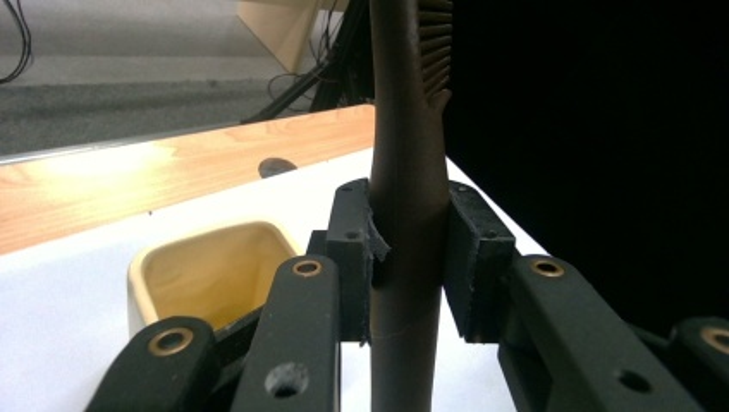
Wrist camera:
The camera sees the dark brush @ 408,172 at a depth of 87 mm.
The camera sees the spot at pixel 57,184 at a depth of 316 mm.
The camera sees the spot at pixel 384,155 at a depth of 88 mm.
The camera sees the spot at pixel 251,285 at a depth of 251 mm.
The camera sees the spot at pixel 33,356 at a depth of 220 mm.
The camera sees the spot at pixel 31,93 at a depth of 1200 mm.
